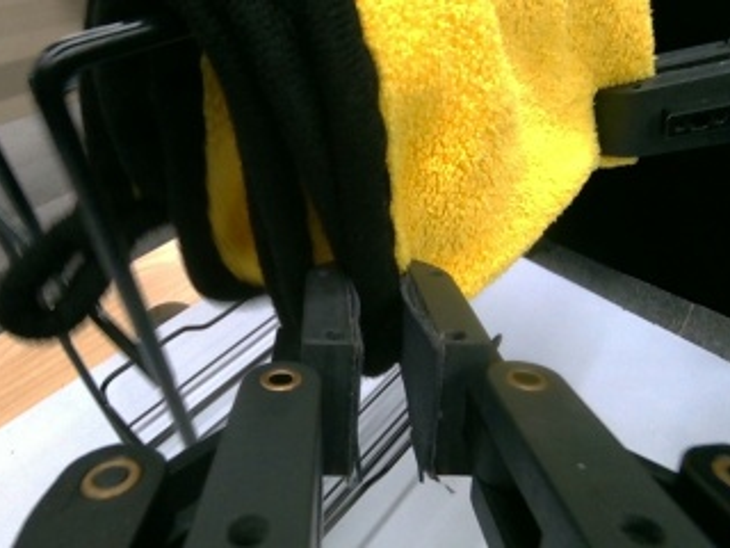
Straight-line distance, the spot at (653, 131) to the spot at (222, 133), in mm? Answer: 133 millimetres or so.
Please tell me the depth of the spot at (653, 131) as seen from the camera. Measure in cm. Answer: 16.0 centimetres.
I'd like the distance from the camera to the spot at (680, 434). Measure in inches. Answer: 13.0 inches.
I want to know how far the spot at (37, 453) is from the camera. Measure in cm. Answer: The depth is 27.5 centimetres.
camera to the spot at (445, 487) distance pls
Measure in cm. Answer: I'd say 29.0 centimetres.
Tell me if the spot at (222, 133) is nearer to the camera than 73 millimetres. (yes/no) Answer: no
